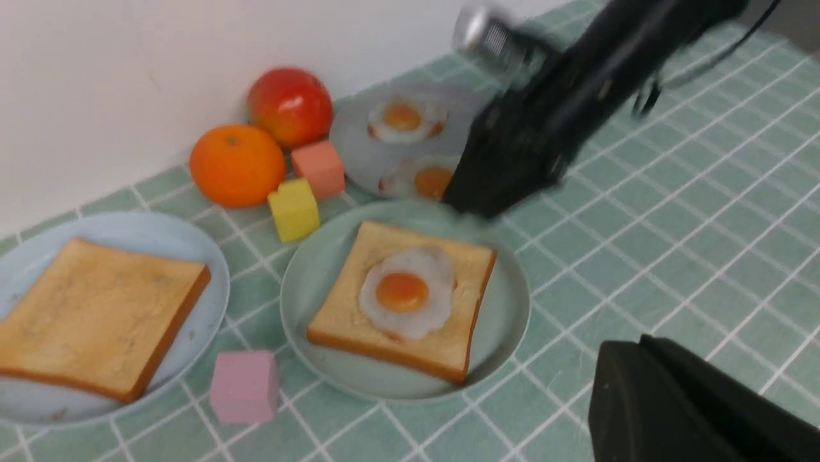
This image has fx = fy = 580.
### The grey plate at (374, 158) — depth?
56.5 centimeters

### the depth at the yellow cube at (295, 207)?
47.0 centimeters

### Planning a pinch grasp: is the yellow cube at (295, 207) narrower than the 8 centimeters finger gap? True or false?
true

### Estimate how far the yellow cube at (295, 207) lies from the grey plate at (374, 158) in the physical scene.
12.4 centimeters

